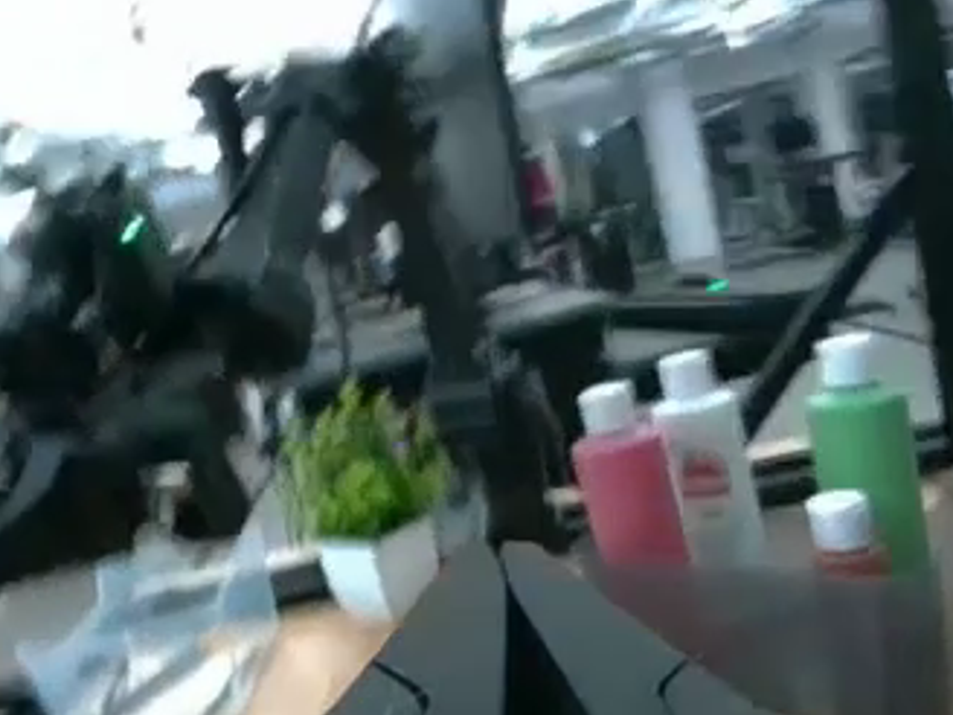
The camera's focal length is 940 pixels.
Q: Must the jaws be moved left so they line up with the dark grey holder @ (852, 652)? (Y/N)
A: N
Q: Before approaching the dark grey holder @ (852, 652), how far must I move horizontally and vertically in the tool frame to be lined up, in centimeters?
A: 19.1 centimeters to the right and 19.4 centimeters down
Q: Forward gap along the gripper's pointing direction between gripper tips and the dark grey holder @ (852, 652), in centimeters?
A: Roughly 27.2 centimeters
